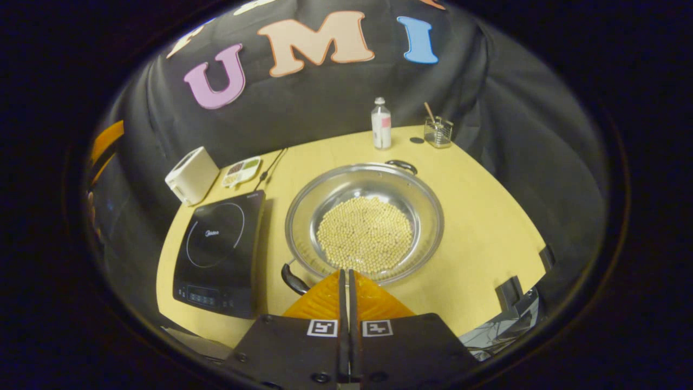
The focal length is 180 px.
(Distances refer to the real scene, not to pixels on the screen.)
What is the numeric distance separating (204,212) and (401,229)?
0.51 m

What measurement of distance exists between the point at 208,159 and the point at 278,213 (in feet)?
1.53

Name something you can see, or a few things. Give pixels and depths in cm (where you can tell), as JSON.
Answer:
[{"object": "pale yellow wooden table", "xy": [476, 227], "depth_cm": 29.5}, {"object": "clear plastic bottle", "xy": [380, 124]}, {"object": "white toaster", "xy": [191, 175]}, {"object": "flat black induction cooktop", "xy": [218, 252], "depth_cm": 26.4}]

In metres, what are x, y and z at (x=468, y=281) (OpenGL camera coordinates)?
(0.218, -0.170, -0.221)

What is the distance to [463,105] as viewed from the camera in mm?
571

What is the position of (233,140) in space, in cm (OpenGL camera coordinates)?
(-46.0, 26.7, -54.6)

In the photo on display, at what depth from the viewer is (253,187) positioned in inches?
19.24

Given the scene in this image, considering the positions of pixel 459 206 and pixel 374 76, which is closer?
pixel 459 206

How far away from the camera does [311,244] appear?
318 millimetres

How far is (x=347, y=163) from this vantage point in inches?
19.94

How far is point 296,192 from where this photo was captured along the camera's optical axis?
446mm

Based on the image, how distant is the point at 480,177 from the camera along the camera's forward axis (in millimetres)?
397

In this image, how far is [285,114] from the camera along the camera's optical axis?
0.53 m

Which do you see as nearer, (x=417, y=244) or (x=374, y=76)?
(x=417, y=244)

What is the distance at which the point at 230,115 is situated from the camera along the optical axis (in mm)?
455

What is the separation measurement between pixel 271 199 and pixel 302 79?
18.21 inches

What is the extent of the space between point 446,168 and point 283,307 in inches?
21.82

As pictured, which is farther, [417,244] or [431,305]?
[417,244]
